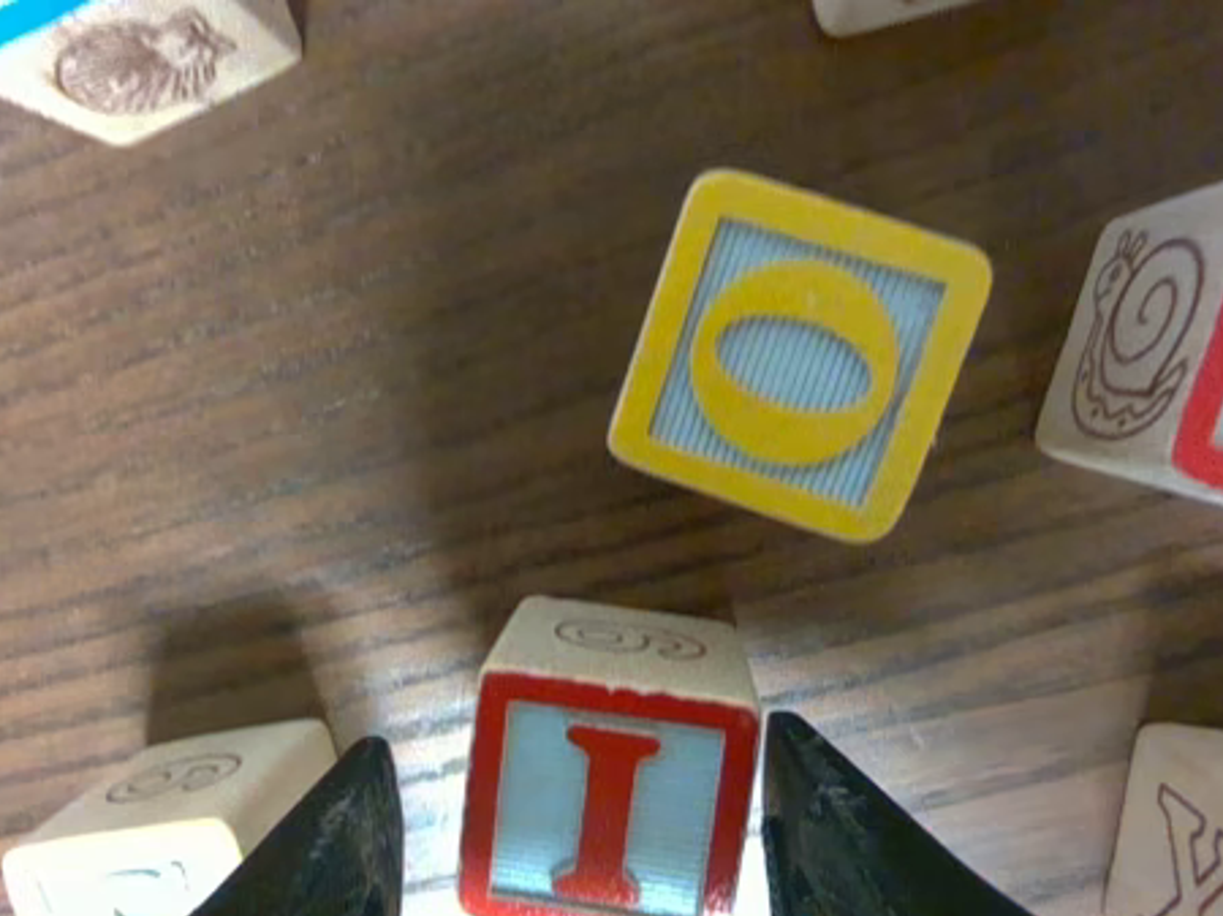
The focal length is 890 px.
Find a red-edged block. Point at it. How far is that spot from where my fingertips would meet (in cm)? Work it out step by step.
Where the fingertips would meet: at (552, 809), depth ≈ 9.5 cm
Red-edged block: at (621, 721), depth ≈ 9.1 cm
Ahead = object depth − fingertip depth = 9.1 − 9.5 = -0.4 cm
Right of the fingertips ≈ 0.7 cm
Down from the fingertips ≈ -1.0 cm
Straight-line distance = √(ahead² + right² + down²) = √((-0.4)² + 0.7² + (-1.0)²) = 1.3 cm
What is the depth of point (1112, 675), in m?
0.12
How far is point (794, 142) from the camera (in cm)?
11.2
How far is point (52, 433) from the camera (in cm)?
12.8
